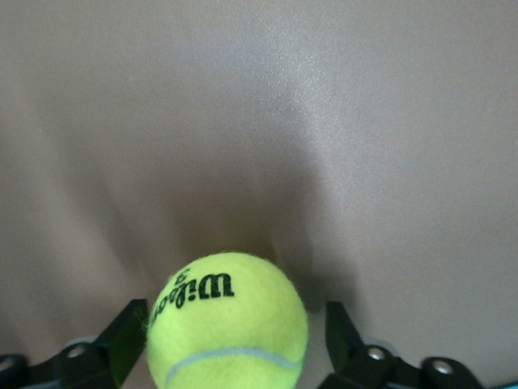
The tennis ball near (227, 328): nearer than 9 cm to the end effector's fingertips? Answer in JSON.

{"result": true}

